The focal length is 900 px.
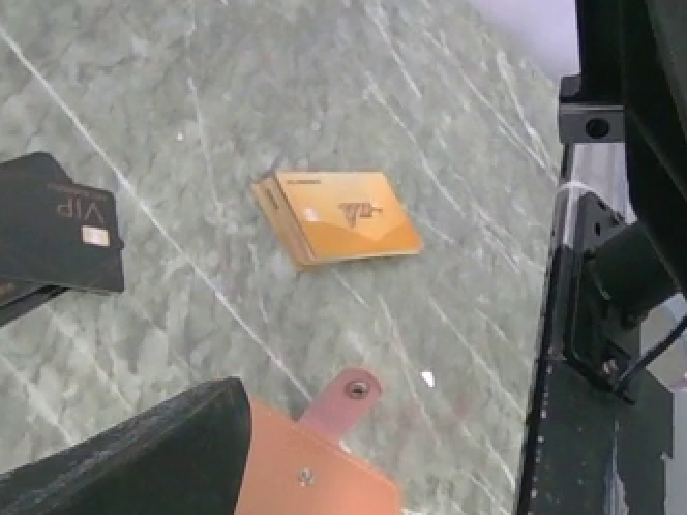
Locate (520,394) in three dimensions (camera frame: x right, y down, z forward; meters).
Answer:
(0.110, 0.084, 0.542)

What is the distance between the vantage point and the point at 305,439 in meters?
0.41

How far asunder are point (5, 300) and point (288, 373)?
0.420ft

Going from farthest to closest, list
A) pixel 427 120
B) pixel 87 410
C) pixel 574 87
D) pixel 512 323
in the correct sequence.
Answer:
pixel 427 120
pixel 512 323
pixel 87 410
pixel 574 87

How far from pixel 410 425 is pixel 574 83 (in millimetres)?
288

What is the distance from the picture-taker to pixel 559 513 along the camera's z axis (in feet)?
1.63

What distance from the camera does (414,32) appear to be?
2.326 feet

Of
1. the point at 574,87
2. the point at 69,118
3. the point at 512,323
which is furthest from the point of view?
the point at 512,323

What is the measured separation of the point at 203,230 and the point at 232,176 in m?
0.05

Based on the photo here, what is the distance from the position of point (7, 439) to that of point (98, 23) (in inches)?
9.44

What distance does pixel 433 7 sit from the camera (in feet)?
2.47

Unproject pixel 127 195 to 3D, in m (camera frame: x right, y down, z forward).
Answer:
(-0.097, -0.028, 0.447)

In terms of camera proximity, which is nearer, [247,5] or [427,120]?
[247,5]

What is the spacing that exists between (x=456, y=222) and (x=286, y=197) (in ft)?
0.49

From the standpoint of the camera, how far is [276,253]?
0.48m

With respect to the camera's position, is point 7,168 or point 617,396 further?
point 617,396

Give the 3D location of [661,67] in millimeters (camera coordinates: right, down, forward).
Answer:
(64, -39, 173)

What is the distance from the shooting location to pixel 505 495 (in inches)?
19.02

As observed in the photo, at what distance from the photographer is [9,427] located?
35.3cm

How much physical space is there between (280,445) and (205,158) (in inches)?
6.66

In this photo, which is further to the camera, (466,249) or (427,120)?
(427,120)

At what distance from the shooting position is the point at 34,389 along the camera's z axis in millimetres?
367

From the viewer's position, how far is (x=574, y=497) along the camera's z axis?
51.3cm
